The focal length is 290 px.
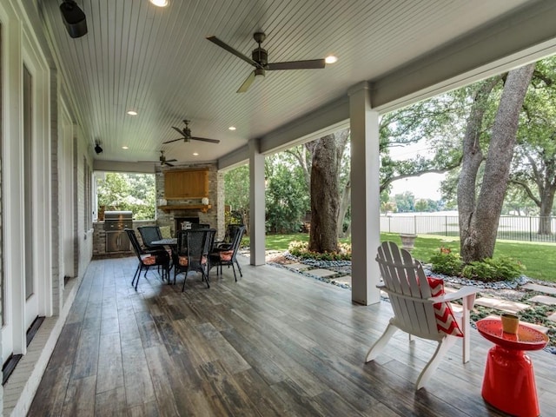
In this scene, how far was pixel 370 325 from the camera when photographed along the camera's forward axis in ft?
10.2

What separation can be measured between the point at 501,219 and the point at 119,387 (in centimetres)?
1236

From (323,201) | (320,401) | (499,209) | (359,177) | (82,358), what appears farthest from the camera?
(323,201)

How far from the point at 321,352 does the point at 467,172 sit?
5.52m

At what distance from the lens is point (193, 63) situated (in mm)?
3201

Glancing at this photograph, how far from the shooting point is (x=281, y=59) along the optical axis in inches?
125

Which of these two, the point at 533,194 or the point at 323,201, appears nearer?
the point at 323,201

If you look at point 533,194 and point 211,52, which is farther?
point 533,194

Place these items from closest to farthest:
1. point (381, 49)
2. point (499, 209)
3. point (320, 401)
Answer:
point (320, 401), point (381, 49), point (499, 209)

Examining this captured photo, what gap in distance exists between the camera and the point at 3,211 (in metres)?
1.72

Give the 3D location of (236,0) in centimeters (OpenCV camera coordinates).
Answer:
(-31, -158, 223)

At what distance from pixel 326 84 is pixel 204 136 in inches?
135

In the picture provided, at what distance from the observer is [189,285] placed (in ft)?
16.0

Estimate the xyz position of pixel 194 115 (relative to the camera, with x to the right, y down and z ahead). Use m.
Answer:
(-1.41, -1.57, 4.93)

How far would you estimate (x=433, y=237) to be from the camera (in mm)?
11625

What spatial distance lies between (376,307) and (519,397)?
197cm

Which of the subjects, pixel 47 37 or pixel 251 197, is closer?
pixel 47 37

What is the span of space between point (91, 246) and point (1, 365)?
7.29m

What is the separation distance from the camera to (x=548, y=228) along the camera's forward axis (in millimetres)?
9602

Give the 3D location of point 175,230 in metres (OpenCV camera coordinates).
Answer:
(-3.32, 0.71, 9.47)

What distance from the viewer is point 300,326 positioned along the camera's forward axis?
3.11 meters

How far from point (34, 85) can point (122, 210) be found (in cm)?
698

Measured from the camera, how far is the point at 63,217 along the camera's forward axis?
3.72m
